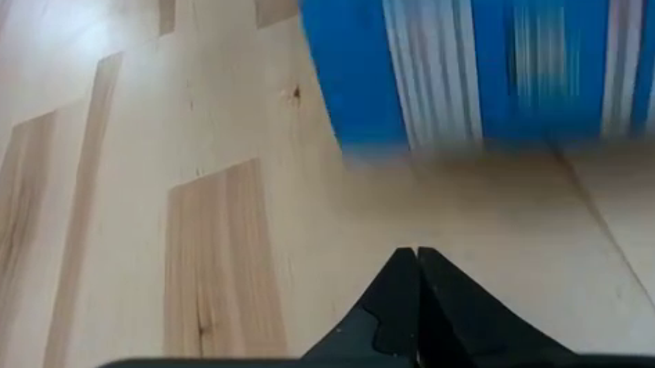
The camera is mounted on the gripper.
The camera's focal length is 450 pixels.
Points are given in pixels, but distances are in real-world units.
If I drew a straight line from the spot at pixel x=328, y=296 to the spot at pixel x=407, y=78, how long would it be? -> 7 cm
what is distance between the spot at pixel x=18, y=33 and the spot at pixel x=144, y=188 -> 18 cm
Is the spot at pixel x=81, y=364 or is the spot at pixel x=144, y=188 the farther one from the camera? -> The spot at pixel x=144, y=188
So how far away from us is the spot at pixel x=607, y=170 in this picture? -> 12 cm
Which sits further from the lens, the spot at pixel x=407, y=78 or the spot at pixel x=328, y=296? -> The spot at pixel x=328, y=296
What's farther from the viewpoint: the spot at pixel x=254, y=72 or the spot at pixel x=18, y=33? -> The spot at pixel x=18, y=33
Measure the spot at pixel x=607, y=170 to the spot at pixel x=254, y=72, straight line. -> 14 cm
